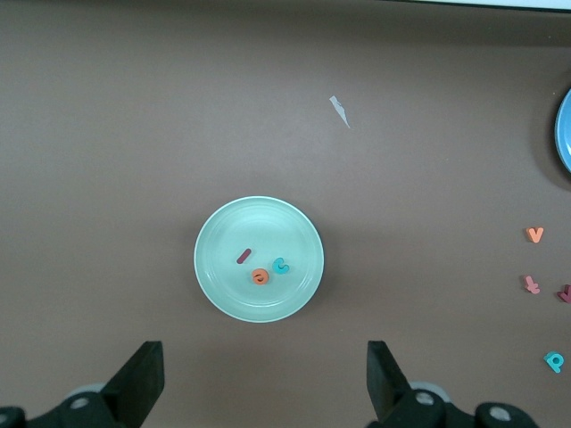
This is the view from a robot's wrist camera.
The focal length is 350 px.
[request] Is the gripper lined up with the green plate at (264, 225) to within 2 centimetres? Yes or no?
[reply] No
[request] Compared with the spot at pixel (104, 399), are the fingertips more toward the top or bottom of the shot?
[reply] Top
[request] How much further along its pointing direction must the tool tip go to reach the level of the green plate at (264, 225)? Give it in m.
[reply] Around 0.38 metres
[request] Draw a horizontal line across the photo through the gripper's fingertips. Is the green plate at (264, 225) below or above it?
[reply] Above
